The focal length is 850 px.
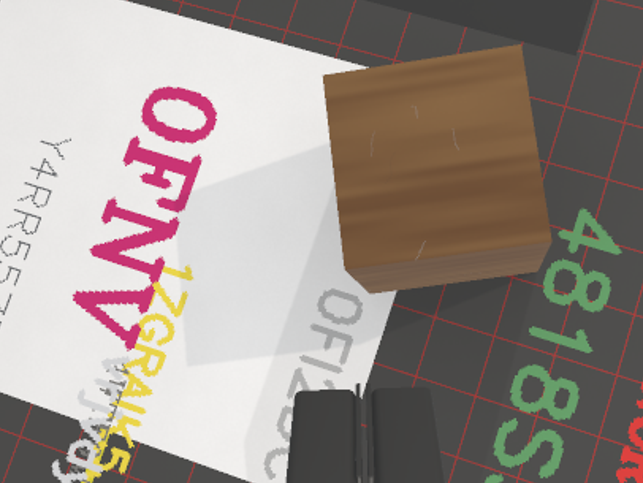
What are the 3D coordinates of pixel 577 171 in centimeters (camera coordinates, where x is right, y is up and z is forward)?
(6.8, 1.9, 22.4)

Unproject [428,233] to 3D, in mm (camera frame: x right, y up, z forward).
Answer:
(23, 2, 183)

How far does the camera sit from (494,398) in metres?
0.217

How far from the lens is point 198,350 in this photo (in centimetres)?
23.4

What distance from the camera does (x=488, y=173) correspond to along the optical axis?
183 millimetres

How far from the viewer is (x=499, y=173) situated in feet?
0.598

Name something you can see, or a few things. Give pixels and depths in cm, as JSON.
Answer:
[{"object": "cube", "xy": [437, 170], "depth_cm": 18.5}]

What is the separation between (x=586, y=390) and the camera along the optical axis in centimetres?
21.3

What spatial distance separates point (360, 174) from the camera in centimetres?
18.8

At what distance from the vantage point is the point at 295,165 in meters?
0.238

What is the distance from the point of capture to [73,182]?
0.249m
